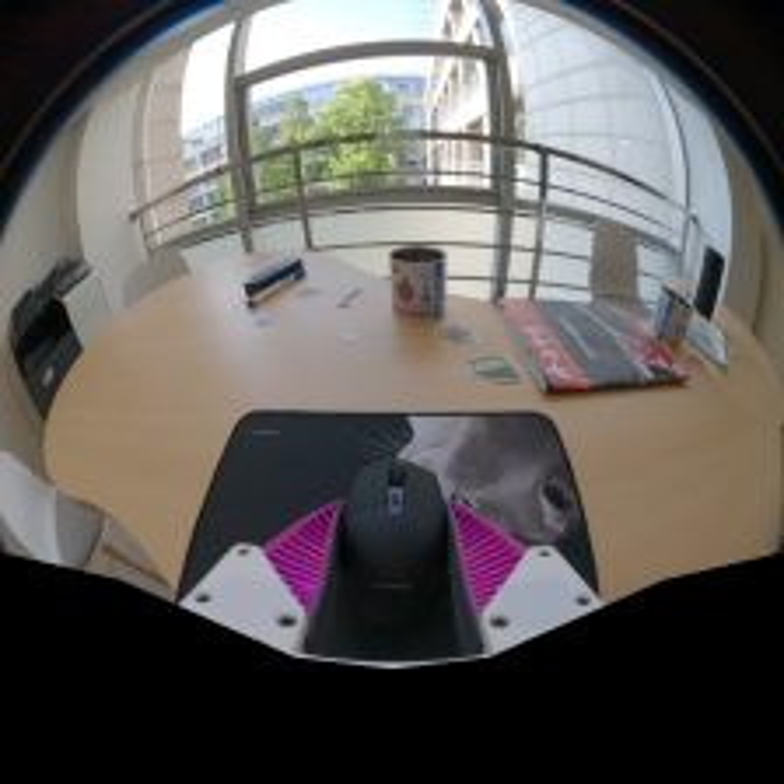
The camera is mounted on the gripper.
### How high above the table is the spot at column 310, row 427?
approximately 0.0 cm

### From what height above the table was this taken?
approximately 20.5 cm

